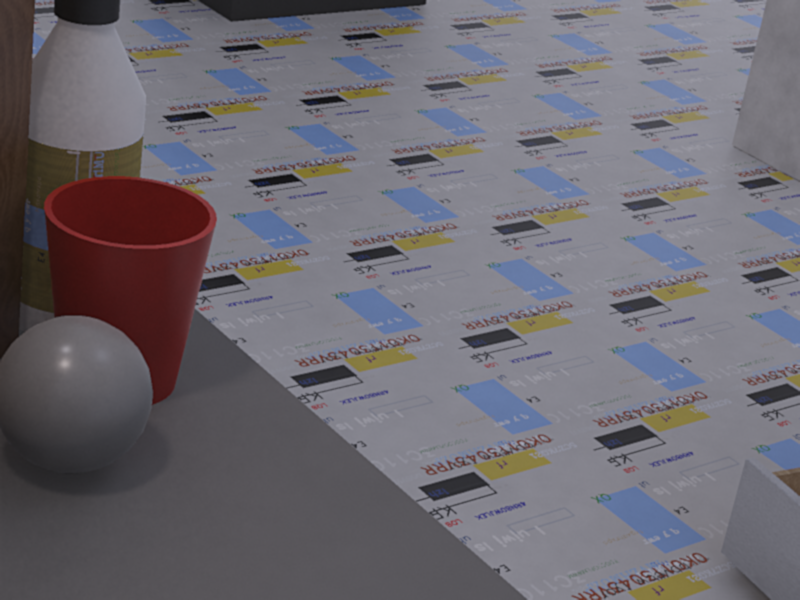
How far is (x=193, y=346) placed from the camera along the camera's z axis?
87.4 centimetres

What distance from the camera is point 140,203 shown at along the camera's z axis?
83.1 centimetres

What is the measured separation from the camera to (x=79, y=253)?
769 millimetres

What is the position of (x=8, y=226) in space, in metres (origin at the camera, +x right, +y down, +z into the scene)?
(-0.179, -0.034, 0.808)

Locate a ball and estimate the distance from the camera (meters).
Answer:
(73,394), 0.720 meters

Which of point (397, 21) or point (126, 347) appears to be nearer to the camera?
point (126, 347)

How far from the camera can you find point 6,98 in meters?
0.772

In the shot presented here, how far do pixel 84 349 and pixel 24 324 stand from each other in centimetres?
14.4

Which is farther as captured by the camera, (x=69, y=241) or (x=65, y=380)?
(x=69, y=241)

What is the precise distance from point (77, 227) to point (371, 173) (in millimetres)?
2047

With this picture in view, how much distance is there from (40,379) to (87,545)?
0.070 metres

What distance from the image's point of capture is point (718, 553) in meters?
2.007

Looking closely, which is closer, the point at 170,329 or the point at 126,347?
the point at 126,347

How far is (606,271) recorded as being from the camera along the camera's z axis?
2.647 metres

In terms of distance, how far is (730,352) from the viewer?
97.02 inches

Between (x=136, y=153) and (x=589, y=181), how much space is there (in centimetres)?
217.1

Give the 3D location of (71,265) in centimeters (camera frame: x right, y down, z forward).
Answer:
(-14.4, -1.5, 77.5)

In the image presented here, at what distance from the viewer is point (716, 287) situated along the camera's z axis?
8.699 ft
